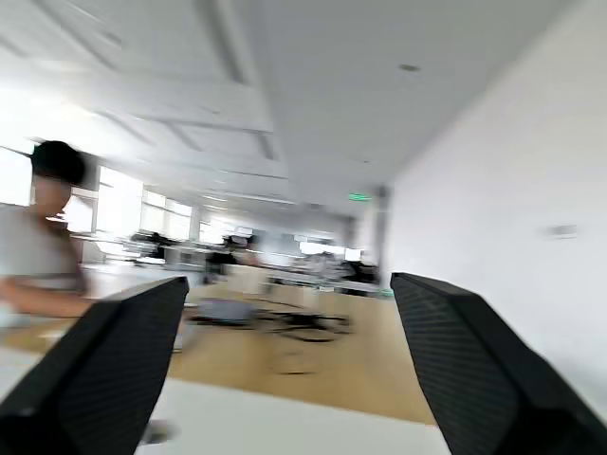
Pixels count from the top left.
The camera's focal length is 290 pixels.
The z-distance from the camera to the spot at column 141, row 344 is 0.07 metres.
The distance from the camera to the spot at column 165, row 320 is 0.08 metres.
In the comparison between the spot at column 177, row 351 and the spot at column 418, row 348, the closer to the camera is the spot at column 418, row 348.
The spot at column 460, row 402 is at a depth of 0.07 metres.
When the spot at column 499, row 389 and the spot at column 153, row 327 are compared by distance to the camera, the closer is the spot at column 499, row 389.
